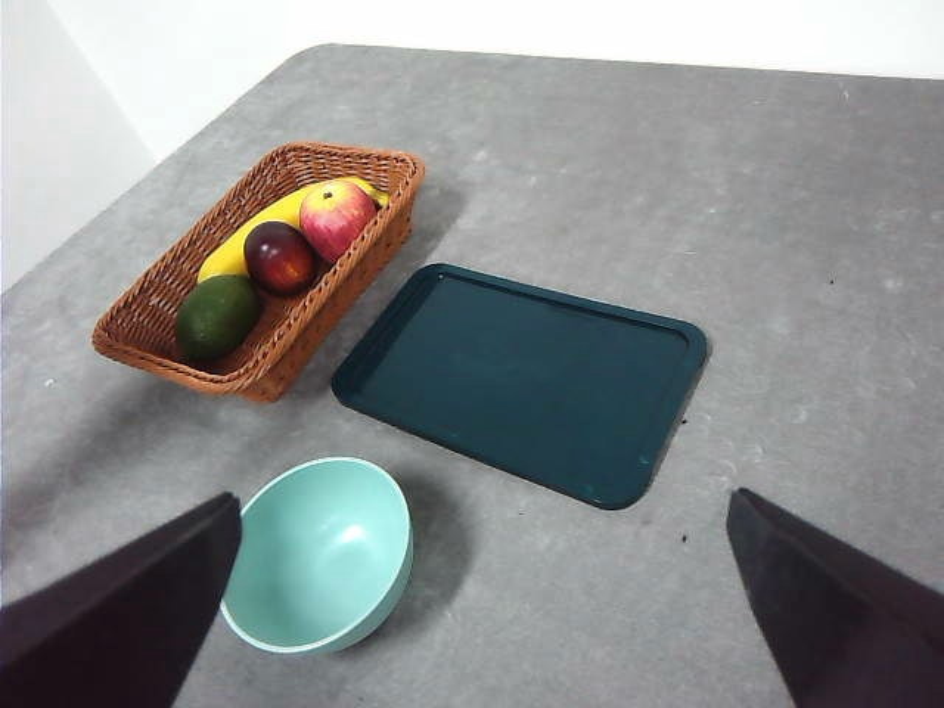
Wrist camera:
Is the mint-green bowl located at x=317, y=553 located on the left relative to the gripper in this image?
yes

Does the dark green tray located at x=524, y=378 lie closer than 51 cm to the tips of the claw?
yes

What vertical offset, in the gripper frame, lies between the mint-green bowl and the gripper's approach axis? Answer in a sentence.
On the wrist cam picture, the mint-green bowl is away from where the fingers aim, vertically, by 21 cm down.

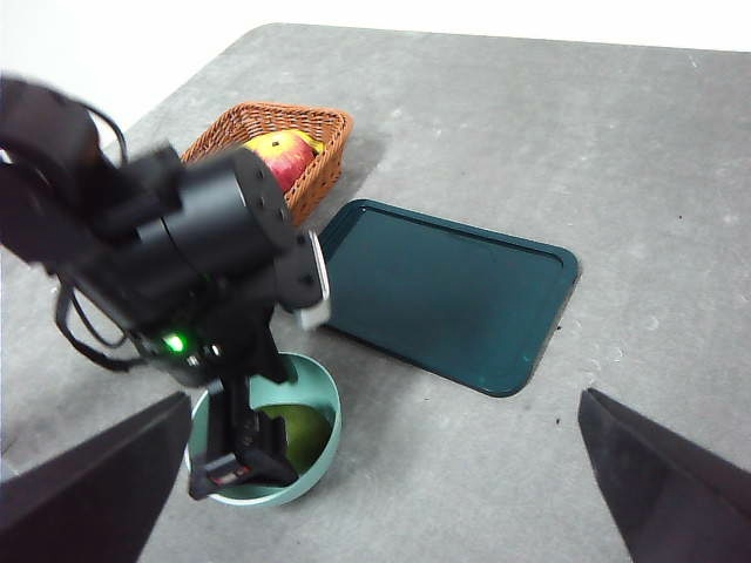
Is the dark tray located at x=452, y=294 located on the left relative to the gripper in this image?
no

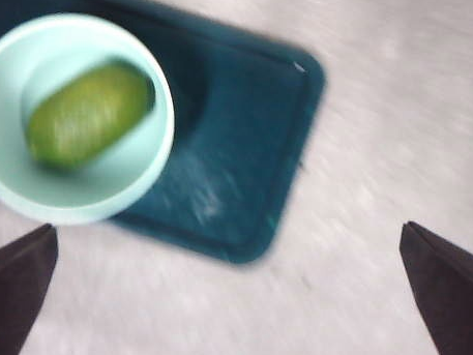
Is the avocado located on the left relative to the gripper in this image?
yes

